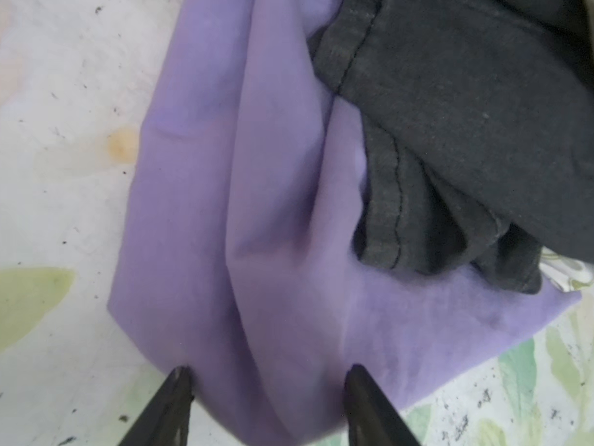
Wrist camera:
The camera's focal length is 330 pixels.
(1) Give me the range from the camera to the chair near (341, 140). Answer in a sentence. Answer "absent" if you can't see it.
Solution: absent
(2) How far off is the spot at pixel (498, 106) from whoever took this picture? Answer in a sentence.
Solution: The spot at pixel (498, 106) has a depth from the camera of 11.5 centimetres.
(3) Distance from the cloth near (244, 222) to the spot at pixel (575, 420)? Answer in a sentence. Answer "absent" if you can't see it.
Solution: A string stretched from the spot at pixel (575, 420) to the cloth near (244, 222) would measure 24.1 centimetres.
(4) What's the length of the vector from the spot at pixel (376, 175) to the spot at pixel (350, 58)? Answer in a sentence.
Solution: Measured point to point, the spot at pixel (376, 175) and the spot at pixel (350, 58) are 4.2 centimetres apart.
